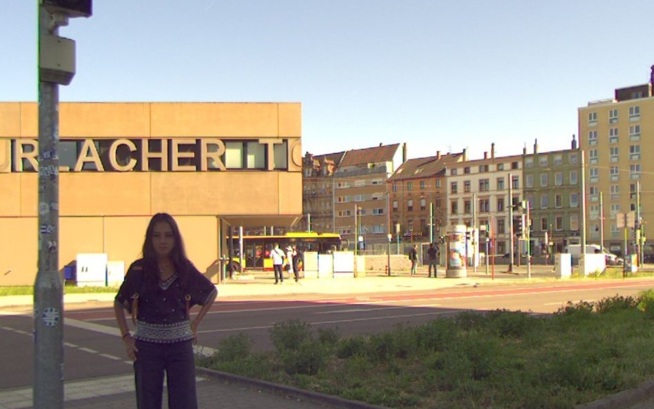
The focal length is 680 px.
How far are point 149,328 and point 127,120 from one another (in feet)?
86.2

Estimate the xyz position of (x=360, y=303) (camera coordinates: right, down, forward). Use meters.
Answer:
(0.84, 2.45, 17.27)

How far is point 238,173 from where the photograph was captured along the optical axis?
28.8 m

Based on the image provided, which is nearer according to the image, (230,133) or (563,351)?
(563,351)

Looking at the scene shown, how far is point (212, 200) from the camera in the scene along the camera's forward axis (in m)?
28.7

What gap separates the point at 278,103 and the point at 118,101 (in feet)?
22.2

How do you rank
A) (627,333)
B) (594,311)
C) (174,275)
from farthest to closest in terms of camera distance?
(594,311) → (627,333) → (174,275)

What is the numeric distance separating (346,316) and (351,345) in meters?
5.44

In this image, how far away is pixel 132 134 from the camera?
28742 mm

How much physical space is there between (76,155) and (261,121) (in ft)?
25.9

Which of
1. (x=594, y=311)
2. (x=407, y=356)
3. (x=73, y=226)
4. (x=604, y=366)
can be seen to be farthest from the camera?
(x=73, y=226)

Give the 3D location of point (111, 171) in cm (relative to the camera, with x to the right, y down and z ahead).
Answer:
(-913, -135, 2834)

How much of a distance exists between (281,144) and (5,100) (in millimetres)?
11690

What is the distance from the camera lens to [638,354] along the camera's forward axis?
812cm

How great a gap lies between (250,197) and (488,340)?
20.6m

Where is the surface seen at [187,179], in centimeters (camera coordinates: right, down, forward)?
(-598, -102, 2862)

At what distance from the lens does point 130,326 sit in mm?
3728

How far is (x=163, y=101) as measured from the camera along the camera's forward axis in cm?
2870

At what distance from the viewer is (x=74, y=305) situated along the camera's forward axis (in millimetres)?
15764

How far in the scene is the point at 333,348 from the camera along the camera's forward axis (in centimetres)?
909

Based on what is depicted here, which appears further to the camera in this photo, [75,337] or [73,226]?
[73,226]

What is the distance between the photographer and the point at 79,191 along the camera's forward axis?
28153 millimetres

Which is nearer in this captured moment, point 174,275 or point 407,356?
point 174,275
